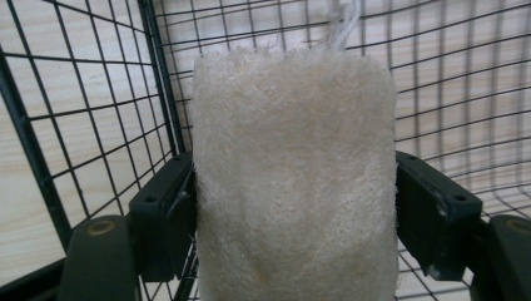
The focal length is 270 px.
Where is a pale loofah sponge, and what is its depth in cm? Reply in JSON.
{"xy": [279, 215], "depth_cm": 6.8}
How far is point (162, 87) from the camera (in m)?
0.131
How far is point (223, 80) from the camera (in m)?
0.067
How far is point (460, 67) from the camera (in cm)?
13.7
